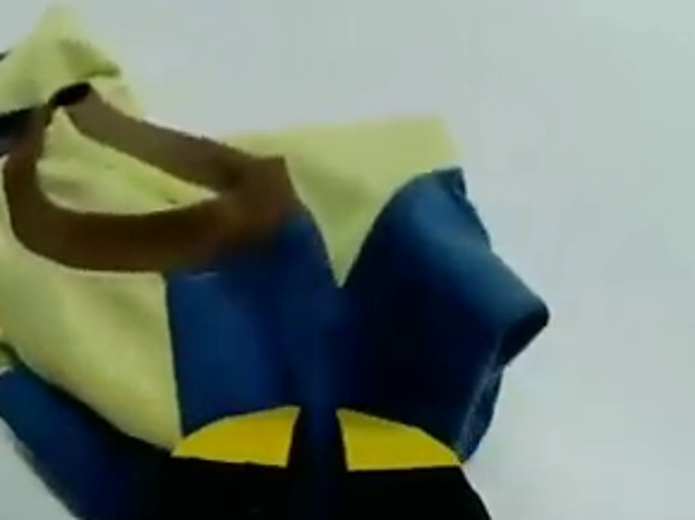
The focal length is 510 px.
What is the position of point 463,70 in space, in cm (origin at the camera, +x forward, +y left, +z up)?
(23.7, -5.9, 9.2)

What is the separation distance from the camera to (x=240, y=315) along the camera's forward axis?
12.7 cm

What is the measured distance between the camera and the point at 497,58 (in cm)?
24.3

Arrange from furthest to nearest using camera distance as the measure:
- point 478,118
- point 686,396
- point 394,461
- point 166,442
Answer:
1. point 478,118
2. point 686,396
3. point 166,442
4. point 394,461

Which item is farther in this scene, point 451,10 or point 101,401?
point 451,10

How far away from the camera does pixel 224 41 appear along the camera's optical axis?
0.831 feet

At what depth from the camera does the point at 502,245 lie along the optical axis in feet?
0.582

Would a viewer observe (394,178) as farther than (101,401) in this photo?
Yes

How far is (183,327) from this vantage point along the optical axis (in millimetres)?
123

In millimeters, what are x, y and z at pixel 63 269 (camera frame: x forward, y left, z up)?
(134, 83, -5)

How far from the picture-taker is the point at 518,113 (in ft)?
0.715

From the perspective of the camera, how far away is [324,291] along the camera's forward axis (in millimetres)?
140

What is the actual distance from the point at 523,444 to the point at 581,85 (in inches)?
7.20

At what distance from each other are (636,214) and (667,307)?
44 mm

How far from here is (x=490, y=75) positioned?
0.234 metres

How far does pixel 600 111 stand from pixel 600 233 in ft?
0.256

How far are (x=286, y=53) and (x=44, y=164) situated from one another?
13.6 centimetres

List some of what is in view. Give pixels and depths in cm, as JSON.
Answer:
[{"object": "garment", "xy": [231, 279], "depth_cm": 13.2}]
